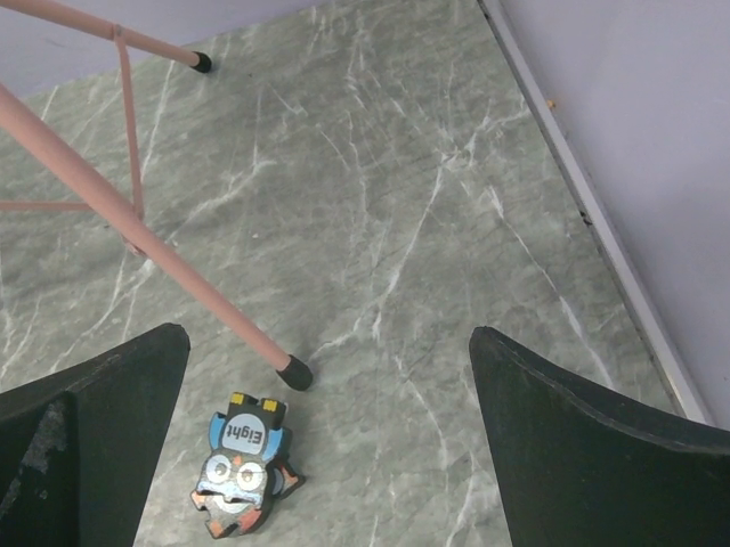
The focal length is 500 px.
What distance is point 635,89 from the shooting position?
349mm

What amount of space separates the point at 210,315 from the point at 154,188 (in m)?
0.153

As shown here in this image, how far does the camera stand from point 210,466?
325mm

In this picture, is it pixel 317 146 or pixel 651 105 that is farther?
pixel 317 146

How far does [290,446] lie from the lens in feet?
1.180

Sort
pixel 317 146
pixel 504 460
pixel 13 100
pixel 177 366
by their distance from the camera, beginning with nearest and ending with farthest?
1. pixel 504 460
2. pixel 177 366
3. pixel 13 100
4. pixel 317 146

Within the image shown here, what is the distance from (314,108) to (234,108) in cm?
8.6

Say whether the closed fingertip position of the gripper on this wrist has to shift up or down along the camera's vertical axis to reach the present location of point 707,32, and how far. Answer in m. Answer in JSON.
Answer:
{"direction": "up", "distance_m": 0.149}

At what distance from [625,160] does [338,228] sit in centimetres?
23.1

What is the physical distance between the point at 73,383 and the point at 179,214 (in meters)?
0.391

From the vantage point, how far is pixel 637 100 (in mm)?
350

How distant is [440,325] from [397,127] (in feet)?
0.642

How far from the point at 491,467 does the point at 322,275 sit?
0.192 m

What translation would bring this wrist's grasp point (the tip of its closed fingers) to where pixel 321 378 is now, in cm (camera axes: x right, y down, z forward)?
(-2.2, 6.2, 22.8)

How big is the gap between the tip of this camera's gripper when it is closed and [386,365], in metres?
0.233

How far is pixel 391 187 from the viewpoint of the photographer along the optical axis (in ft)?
1.431

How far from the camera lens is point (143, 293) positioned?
0.429 m

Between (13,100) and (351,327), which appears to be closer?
(13,100)

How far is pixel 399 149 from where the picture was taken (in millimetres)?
451

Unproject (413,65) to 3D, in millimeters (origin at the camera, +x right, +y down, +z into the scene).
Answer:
(47, -205, 488)

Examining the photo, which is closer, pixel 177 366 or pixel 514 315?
pixel 177 366

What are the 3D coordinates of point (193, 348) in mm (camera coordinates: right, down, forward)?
(-142, 61, 401)

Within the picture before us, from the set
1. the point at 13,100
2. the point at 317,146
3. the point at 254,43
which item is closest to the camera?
the point at 13,100

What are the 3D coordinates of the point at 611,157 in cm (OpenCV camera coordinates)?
(19.6, -9.2, 40.0)

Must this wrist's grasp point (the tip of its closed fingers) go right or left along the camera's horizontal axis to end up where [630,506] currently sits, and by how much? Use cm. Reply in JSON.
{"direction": "right", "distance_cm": 4.7}

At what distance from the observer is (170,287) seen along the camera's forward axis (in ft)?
1.401

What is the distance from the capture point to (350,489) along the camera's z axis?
1.125 ft
